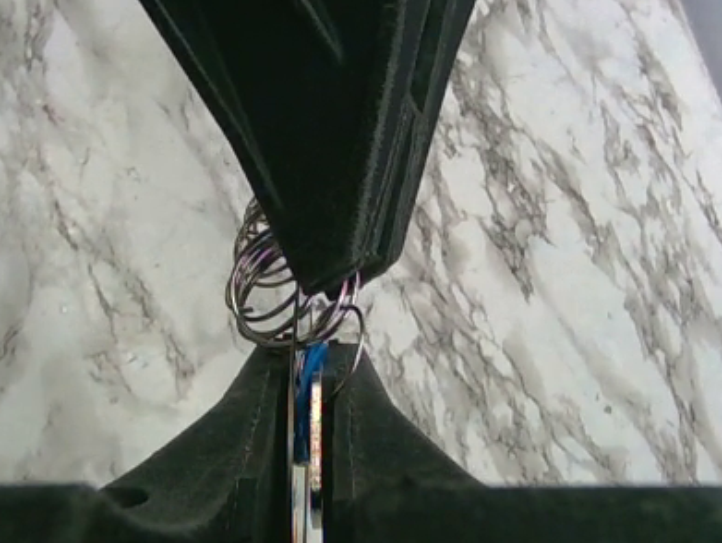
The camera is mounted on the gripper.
- How far off is point <15, 128> from whoever took this picture? Tell me briefly.
- 16.1 inches or so.
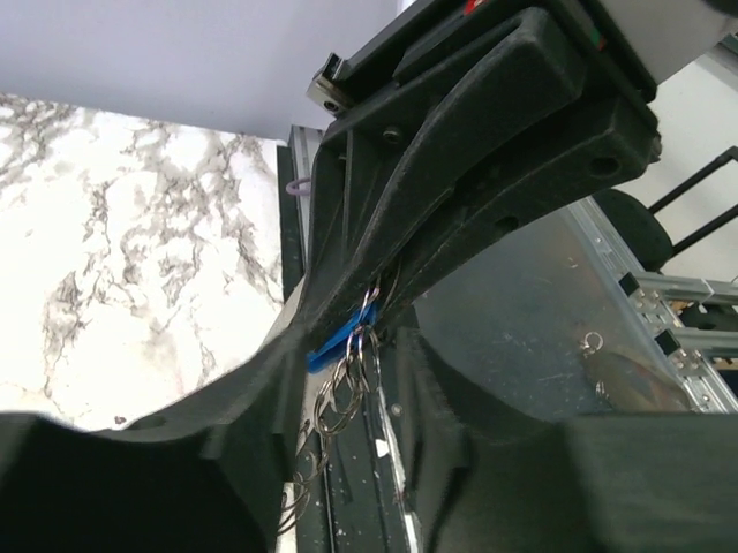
- How far off is point <257, 271> from whoever took this picture? Tell me briefly.
- 20.3 inches or so.
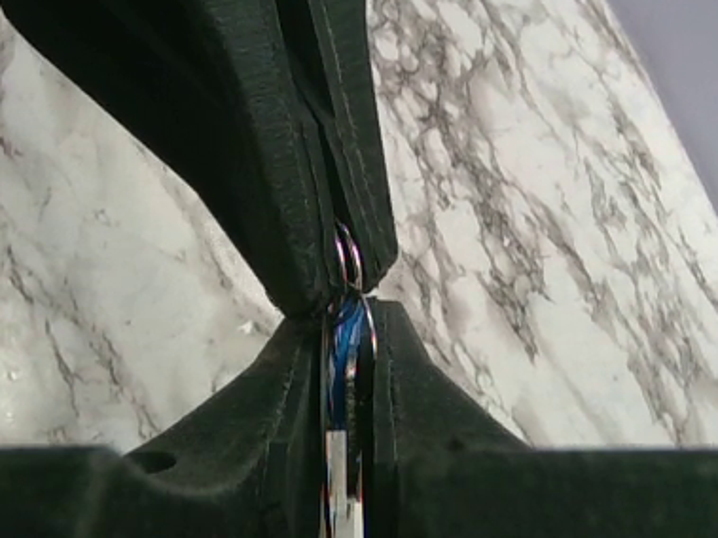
- How far off is point <586, 218> from whoever took this picture? Tell me briefly.
- 24.0 inches or so.
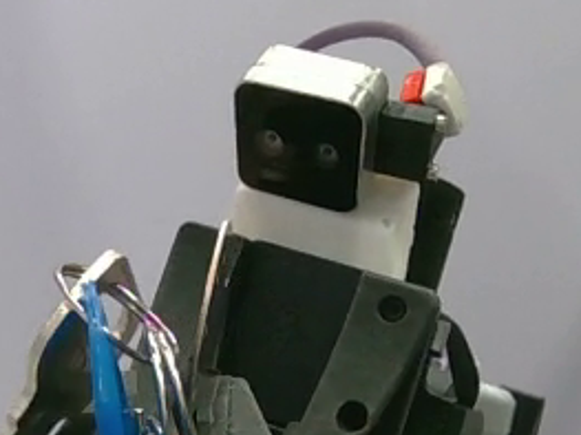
- How far off is point <529, 43> from whoever took this picture? Tell me briefly.
- 34.4 inches or so.
